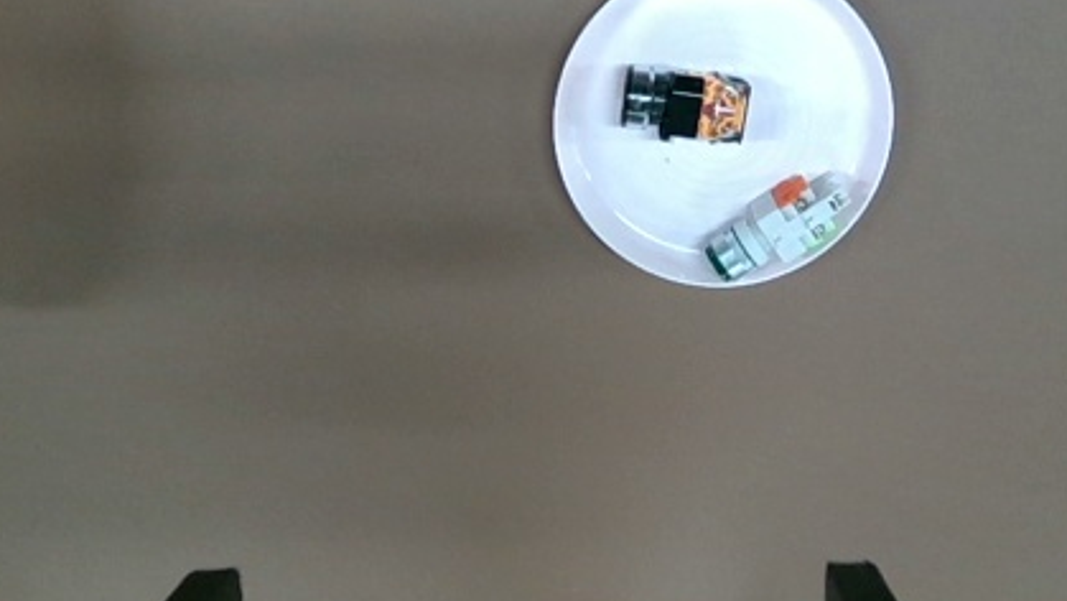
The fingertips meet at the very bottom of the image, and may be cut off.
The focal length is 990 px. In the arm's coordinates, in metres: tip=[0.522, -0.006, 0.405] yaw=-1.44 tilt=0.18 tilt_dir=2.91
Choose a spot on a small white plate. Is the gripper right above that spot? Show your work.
Small white plate: at (742, 16)
Where the gripper would land: (619, 127)
Error right in the image ≈ 0.066 m
Error up in the image ≈ 0.060 m
Image right, in the arm's axes = (cos(yaw), sin(yaw)) = (cos(-1.44), sin(-1.44)) = (0.130, -0.991)
Image up, in the arm's axes = (-sin(yaw), cos(yaw)) = (0.991, 0.130)
Move = error right × image right + error up × image up = 0.066 × (0.130, -0.991) + 0.060 × (0.991, 0.130) = (0.068, -0.058) m
New position = tip + move = (0.522, -0.006) + (0.068, -0.058) = (0.590, -0.064) m
Distance to move = √(0.068² + (-0.058)²) = 0.089 m
Lined up (within 0.02 m)? 0.089 ≥ 0.02, so no
